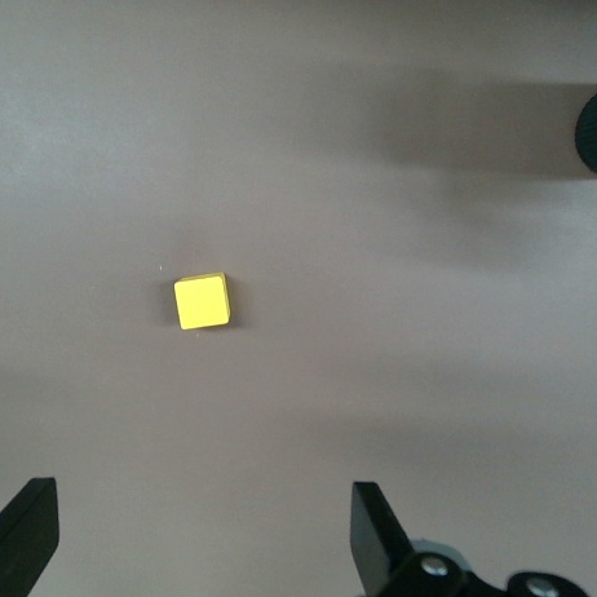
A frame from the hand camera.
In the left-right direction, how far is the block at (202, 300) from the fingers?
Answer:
left: 0.027 metres
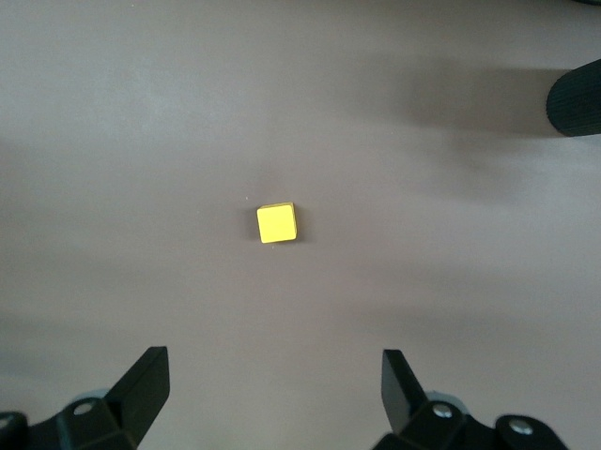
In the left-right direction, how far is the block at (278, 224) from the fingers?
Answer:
left: 0.020 metres
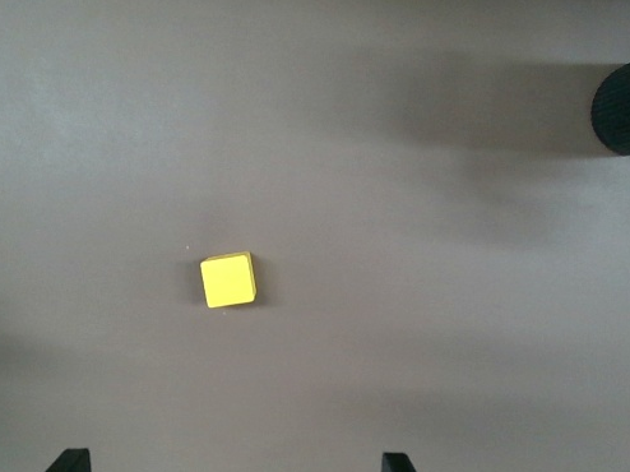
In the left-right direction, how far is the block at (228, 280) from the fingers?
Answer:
left: 0.032 metres
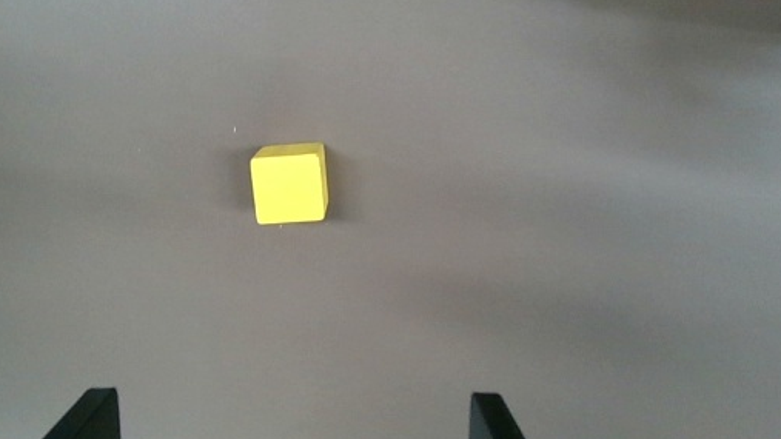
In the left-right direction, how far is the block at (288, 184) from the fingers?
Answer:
left: 0.023 metres
